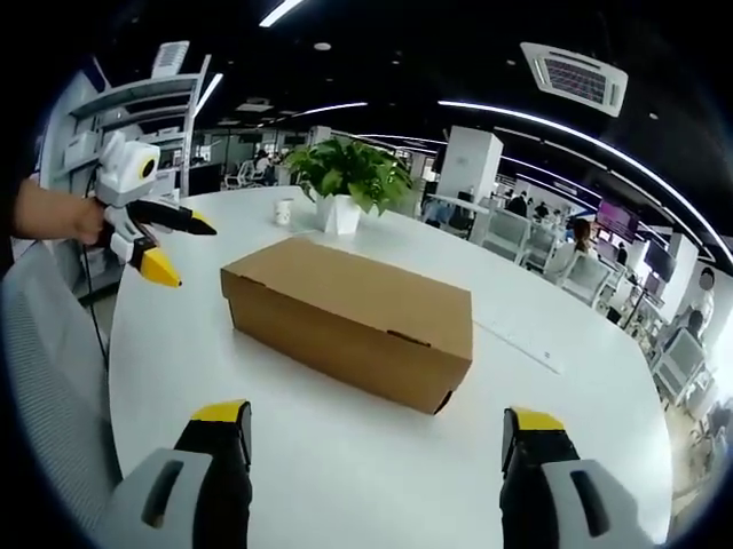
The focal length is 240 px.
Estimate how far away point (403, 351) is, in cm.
21.1
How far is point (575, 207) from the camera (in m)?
4.542
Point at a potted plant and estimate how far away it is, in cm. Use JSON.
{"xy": [352, 176], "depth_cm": 61.4}
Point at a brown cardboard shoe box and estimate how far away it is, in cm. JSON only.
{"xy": [387, 331], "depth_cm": 20.9}
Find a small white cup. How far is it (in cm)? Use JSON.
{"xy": [283, 205], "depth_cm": 70.6}
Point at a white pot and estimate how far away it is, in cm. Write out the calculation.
Location: (337, 211)
Edge pixels: (317, 214), (359, 214)
Apparent size = 359 - 317 = 42 px
Real size: about 12.9 cm
Distance from the camera = focal length * real size / apparent size = 240 * 12.9 / 42 = 73.7 cm
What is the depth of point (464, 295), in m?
0.304
